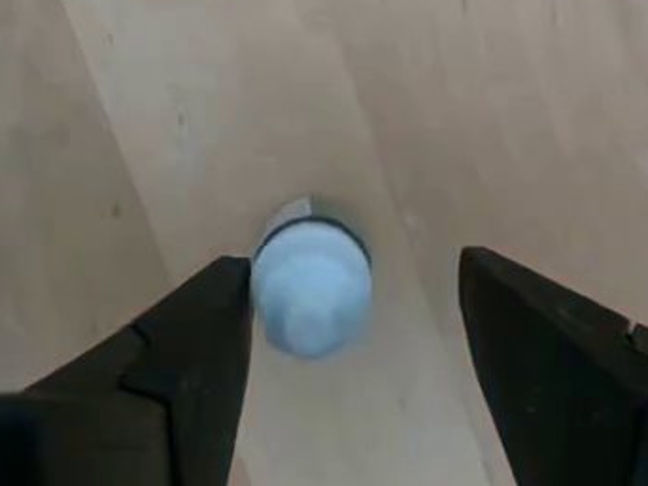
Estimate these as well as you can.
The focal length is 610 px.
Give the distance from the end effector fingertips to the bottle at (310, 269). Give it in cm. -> 2 cm
